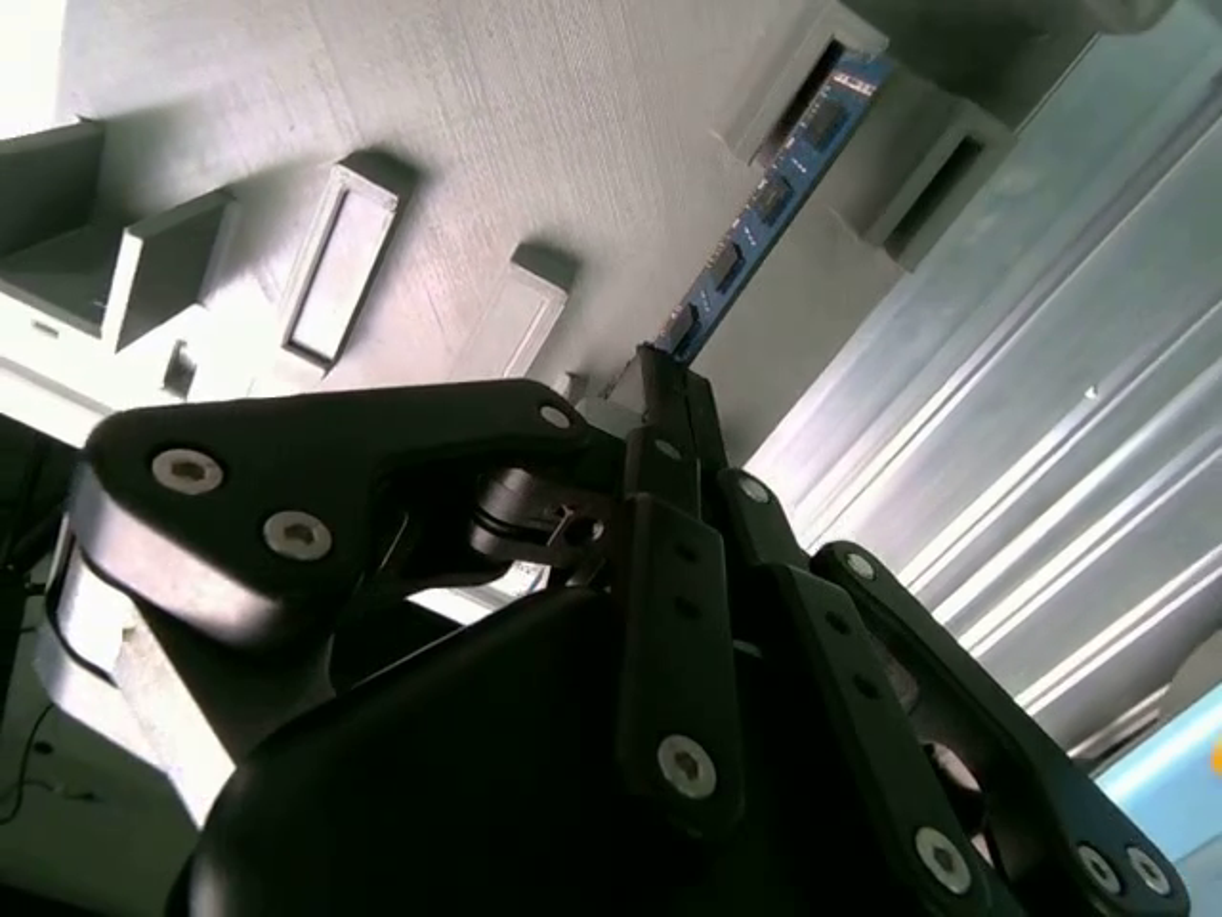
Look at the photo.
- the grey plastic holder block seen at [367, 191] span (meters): 0.06
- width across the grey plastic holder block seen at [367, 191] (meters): 0.02
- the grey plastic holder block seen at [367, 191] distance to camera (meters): 0.18
